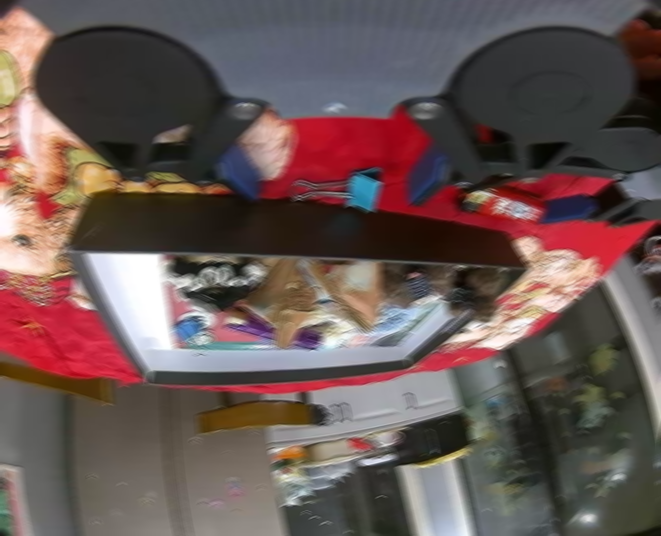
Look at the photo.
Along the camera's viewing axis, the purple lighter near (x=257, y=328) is 24.5 centimeters out.
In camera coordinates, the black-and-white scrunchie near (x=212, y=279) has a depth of 16.6 centimeters.
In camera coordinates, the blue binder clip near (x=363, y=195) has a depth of 17.4 centimeters.
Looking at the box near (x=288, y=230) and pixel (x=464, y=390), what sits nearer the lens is the box near (x=288, y=230).
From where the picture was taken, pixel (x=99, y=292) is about 15.6 centimeters away.
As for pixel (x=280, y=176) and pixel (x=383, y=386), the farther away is pixel (x=383, y=386).
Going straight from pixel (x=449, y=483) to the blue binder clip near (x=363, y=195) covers 262.9 centimeters.
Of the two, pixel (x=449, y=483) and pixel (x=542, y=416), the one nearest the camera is pixel (x=542, y=416).
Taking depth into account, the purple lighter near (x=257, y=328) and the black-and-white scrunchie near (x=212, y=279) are 9.0 centimeters apart.
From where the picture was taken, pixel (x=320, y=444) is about 163.4 centimeters away.
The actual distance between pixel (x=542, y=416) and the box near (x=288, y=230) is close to 204.1 centimeters.
